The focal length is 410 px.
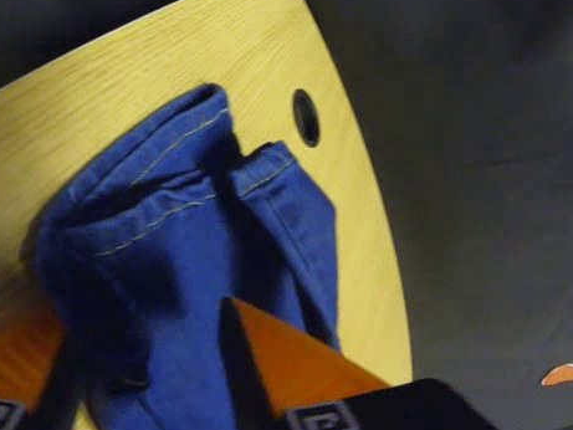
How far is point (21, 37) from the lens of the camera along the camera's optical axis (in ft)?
1.517

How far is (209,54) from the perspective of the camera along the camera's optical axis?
23.8 centimetres

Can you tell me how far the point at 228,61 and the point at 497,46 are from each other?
299 mm

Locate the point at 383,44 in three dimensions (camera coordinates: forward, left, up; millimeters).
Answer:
(405, -121, 207)

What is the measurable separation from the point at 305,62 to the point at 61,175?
0.300 meters

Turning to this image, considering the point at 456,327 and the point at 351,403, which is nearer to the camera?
the point at 351,403

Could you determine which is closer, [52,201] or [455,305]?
[52,201]

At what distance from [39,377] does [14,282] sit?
0.059 metres

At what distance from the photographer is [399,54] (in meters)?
0.407

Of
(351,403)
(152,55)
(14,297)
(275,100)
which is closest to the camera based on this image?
(351,403)

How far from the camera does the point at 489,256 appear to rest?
57.0cm

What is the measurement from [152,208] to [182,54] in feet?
0.403

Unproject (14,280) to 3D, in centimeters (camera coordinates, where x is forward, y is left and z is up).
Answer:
(12.3, 9.9, -3.3)

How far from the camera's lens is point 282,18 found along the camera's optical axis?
1.111ft

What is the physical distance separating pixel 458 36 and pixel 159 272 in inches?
15.48

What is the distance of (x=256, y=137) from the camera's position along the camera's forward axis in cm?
28.3

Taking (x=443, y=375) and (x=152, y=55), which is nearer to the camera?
(x=152, y=55)

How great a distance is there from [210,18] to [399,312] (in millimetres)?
651

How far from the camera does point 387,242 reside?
0.616 metres

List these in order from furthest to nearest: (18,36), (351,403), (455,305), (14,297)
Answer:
(455,305), (18,36), (14,297), (351,403)

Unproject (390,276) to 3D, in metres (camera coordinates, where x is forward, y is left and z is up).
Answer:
(0.641, -0.176, -0.118)

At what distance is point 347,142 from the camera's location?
464mm

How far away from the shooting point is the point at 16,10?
40.6 cm
